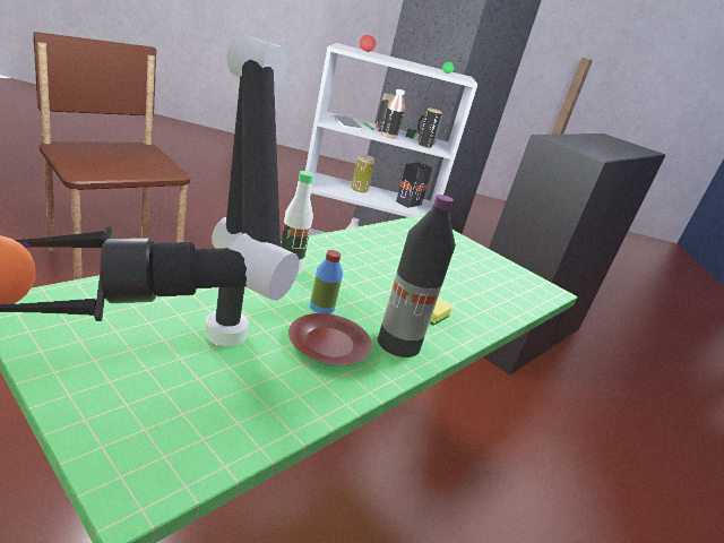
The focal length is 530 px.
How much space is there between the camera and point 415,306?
0.951 m

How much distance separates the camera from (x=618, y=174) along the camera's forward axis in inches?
74.65

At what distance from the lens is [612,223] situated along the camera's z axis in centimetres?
214.5

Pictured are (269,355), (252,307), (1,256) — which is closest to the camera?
(1,256)

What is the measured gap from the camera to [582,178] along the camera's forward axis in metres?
1.797

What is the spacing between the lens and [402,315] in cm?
96.6

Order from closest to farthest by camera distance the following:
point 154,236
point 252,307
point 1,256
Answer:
point 1,256
point 252,307
point 154,236

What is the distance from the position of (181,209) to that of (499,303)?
52.59 inches

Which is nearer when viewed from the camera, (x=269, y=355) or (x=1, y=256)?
(x=1, y=256)

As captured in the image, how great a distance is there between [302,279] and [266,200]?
593 mm

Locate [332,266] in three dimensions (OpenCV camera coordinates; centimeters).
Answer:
(-5.9, -1.0, 103.4)

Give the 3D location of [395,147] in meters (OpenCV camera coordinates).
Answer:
(0.177, -0.657, 2.795)

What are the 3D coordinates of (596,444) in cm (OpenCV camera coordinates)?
(84.3, 62.0, 189.2)

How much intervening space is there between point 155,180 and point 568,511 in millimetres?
1771

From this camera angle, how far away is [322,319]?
103.7 centimetres

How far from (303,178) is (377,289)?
308 mm

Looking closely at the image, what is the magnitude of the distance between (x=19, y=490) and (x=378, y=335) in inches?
38.18

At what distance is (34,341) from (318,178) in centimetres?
145.8

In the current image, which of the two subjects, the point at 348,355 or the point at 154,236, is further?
the point at 154,236

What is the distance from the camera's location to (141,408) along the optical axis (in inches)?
29.63

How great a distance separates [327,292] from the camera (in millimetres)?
1050

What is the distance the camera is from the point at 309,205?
3.709 ft

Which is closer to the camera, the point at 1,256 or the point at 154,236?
the point at 1,256
